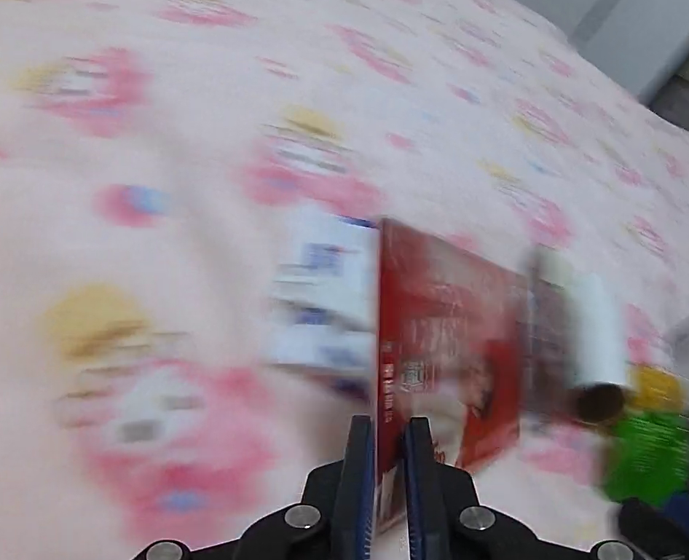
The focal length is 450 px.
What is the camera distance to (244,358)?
175mm

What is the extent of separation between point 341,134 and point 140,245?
16.1 cm

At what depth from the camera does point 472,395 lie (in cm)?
16.5

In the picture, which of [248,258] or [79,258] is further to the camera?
[248,258]

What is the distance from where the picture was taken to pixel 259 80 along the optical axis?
0.963 ft

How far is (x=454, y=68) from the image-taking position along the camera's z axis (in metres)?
0.487

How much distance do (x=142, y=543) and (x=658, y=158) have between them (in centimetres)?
99.7

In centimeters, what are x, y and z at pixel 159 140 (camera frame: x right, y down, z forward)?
(-10.3, -7.8, 22.6)

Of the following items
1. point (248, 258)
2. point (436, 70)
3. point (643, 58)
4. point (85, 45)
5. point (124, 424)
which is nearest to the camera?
point (124, 424)

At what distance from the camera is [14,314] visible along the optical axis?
5.31 inches

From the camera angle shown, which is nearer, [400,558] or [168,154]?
[400,558]

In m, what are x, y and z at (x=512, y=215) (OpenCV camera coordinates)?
(0.128, -0.051, 0.327)

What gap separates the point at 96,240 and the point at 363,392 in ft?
0.439

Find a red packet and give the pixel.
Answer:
[446,337]

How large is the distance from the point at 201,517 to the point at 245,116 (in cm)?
22.6

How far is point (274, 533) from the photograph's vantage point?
7.1 cm

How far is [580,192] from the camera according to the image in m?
0.422

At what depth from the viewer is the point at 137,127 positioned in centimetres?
22.4
